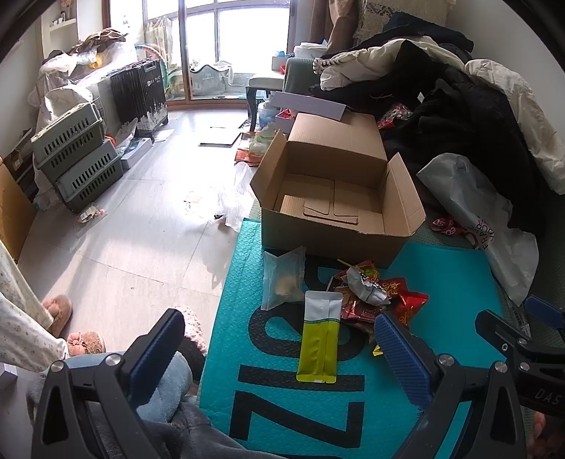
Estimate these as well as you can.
the spot at (272, 259)/the spot at (367, 140) farther from lens ... the spot at (367, 140)
front-most of the spot at (338, 158), the spot at (346, 318) ... the spot at (346, 318)
the spot at (403, 213) camera distance ... 35.6 centimeters
the spot at (278, 378) depth estimate ... 25.2 centimeters
est. distance the spot at (471, 222) to the spot at (272, 259) ... 47.1 centimeters
the spot at (471, 222) distance from viewpoint ... 40.6 centimeters
the spot at (338, 158) to the spot at (346, 318) straight line ... 35.0 centimeters
